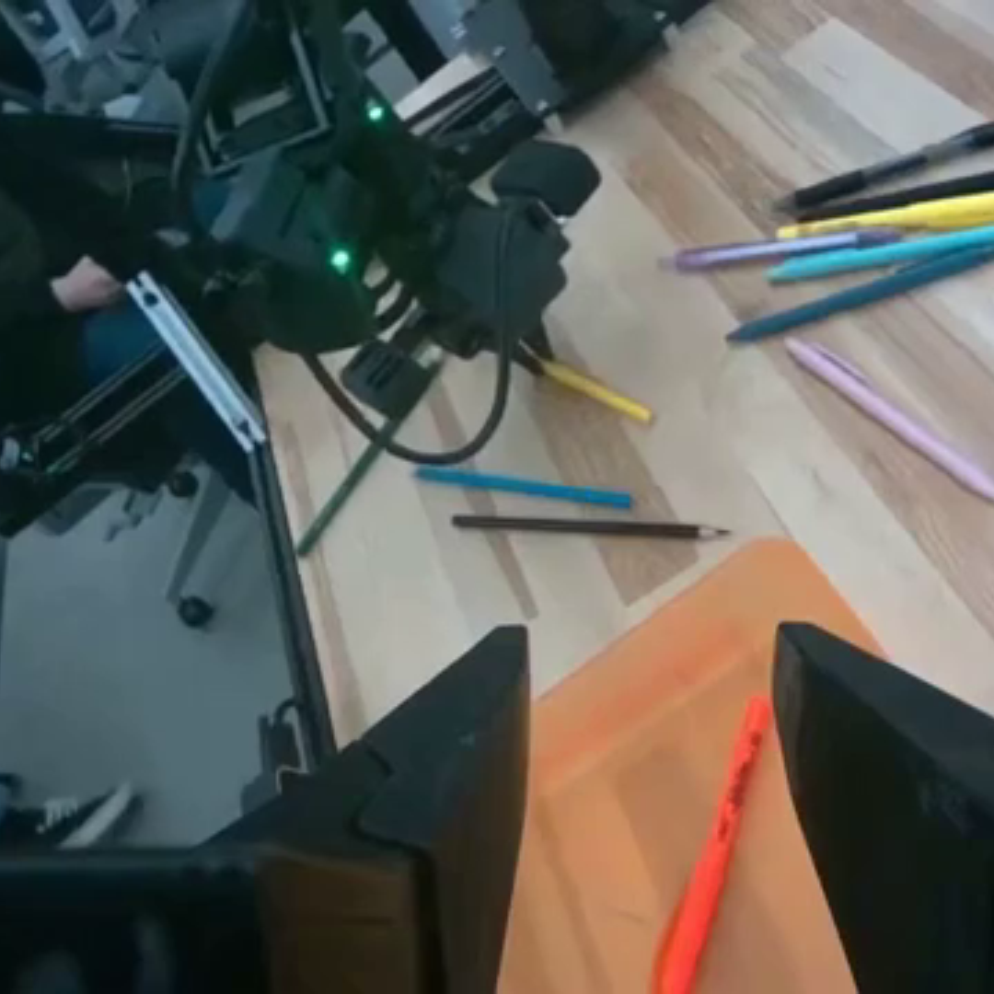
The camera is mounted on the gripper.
The gripper is, relative to the red pencil @ (688, 934) in this image, on the left.
Left/right direction to push the yellow pencil @ (984, 208) to the red pencil @ (688, 934): left.
Considering only the image's vertical axis, the way the yellow pencil @ (984, 208) lies from the red pencil @ (688, 934) is up.
